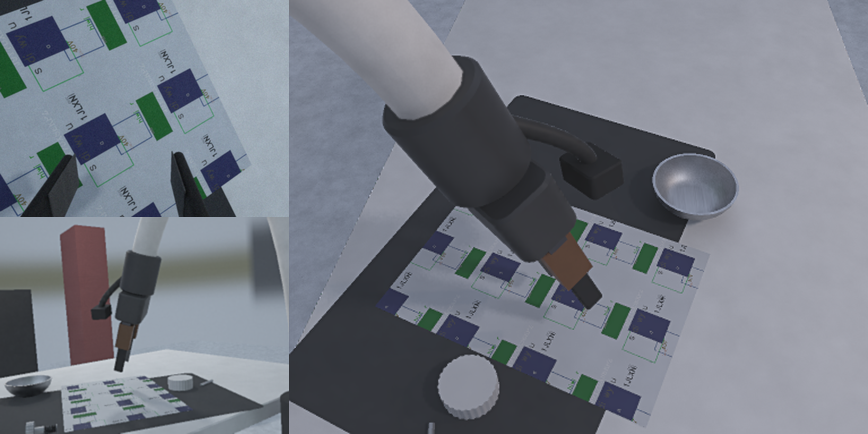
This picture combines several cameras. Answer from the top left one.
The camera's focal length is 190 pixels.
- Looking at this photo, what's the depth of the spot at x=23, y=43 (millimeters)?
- Close to 144 millimeters.
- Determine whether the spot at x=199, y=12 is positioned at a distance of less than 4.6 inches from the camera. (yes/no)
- No.
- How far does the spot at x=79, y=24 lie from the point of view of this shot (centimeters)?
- Roughly 15.3 centimeters from the viewpoint.
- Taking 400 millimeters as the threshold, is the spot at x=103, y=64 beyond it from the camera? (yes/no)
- No.
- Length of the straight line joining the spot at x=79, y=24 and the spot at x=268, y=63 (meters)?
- Just about 0.185 meters.
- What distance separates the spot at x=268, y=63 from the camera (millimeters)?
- Approximately 194 millimeters.
